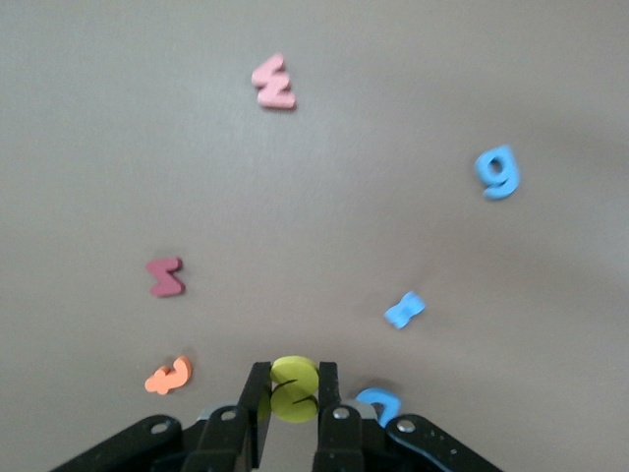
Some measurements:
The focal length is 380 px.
<question>Now find how far the surface at <549, 187> is from the surface at <85, 216>. I need it in cm.</question>
<answer>roughly 32.8 centimetres</answer>
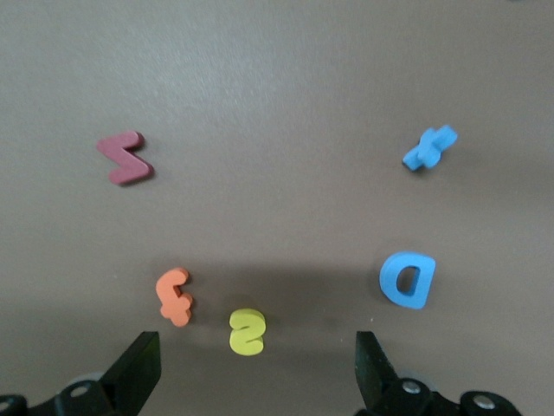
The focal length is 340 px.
<question>Now find how far the surface at <463, 268> is from the surface at <135, 48>. I need it in cm.</question>
<answer>roughly 22.5 centimetres</answer>
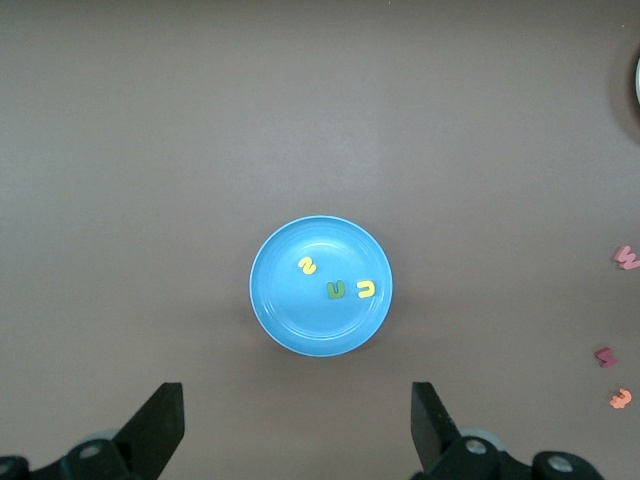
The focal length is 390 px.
<question>Now find how far the surface at <16, 147> is from the surface at <196, 120>. I need it in cm.</question>
<answer>roughly 26.1 centimetres</answer>
